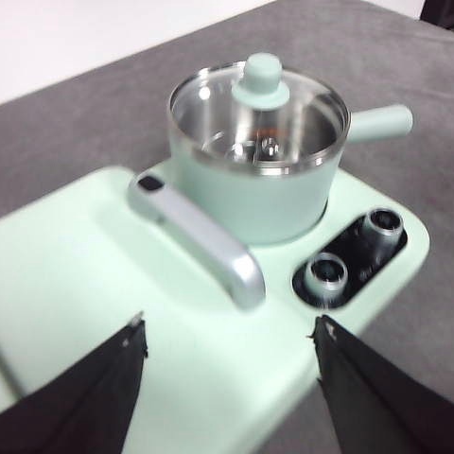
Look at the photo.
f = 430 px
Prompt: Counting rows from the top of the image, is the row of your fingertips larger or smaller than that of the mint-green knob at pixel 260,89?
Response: larger

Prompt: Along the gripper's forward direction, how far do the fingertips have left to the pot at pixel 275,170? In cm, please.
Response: 21.2 cm

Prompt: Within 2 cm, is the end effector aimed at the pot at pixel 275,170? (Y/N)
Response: N

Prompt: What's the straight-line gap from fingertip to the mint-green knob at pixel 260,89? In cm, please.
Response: 26.5 cm

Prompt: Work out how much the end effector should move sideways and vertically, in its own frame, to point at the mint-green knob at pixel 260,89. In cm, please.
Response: 2.2 cm to the right / 5.4 cm up

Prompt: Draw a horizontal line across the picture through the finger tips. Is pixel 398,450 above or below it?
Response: below

